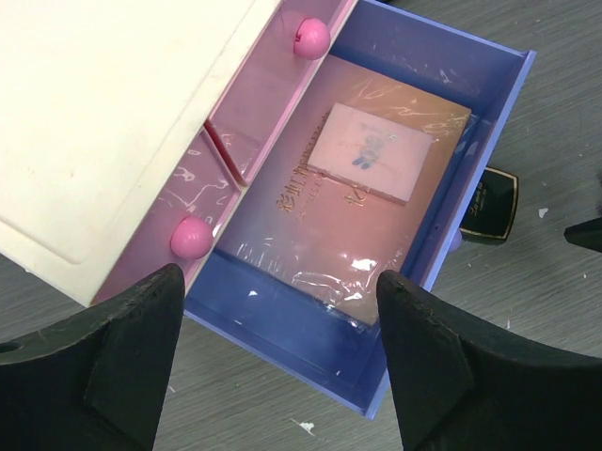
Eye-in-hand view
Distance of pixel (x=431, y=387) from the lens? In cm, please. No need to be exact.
9

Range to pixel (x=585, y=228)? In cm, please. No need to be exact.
26

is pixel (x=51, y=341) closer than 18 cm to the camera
Yep.

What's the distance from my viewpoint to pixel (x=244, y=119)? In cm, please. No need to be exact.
18

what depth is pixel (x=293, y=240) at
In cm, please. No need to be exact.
28

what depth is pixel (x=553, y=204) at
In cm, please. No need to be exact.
37

